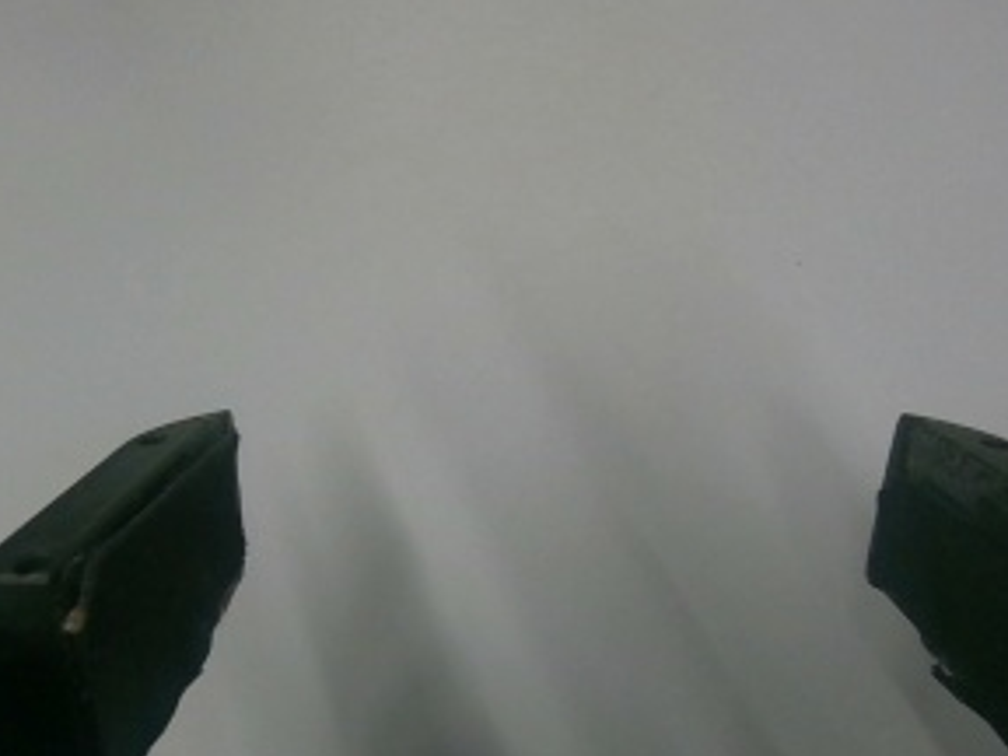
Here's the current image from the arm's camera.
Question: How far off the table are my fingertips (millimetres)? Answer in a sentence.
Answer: The tips are 30 millimeters up.

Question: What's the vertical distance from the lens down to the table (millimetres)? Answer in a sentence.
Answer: The camera is at 131 millimeters.

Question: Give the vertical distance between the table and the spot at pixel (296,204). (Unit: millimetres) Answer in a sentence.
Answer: It's 0 millimeters up.

